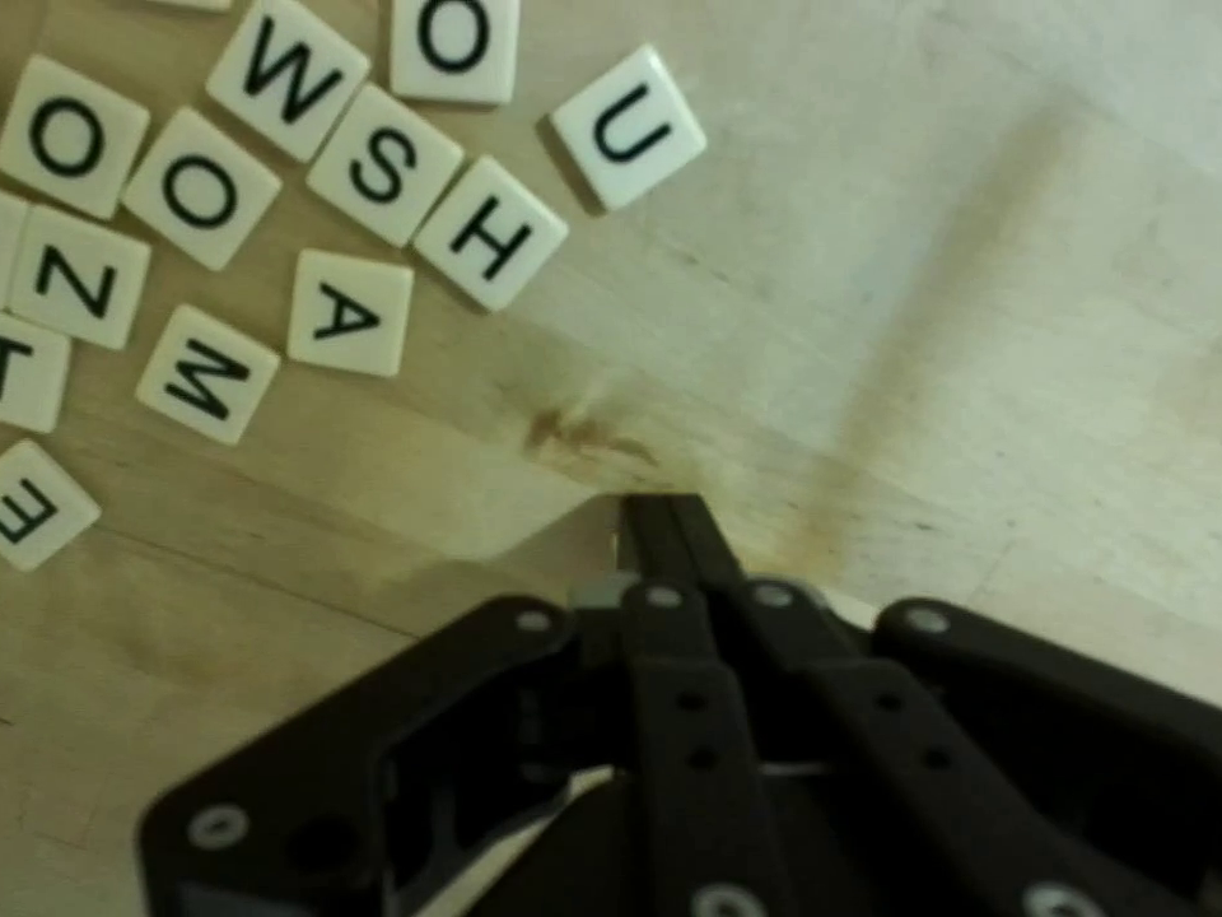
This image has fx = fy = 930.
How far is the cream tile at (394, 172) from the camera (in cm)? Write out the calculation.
Actual size ≈ 1.9 cm
Opposite edges: (335, 132), (436, 201)
Size in the image = √((436 − 335)² + (201 − 132)²) = 122 px
Distance from the camera = focal length × actual size ÷ size in the image = 930 × 1.9 ÷ 122 = 14.5 cm
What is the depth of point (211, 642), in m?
0.180
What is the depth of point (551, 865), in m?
0.084
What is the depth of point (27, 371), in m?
0.156
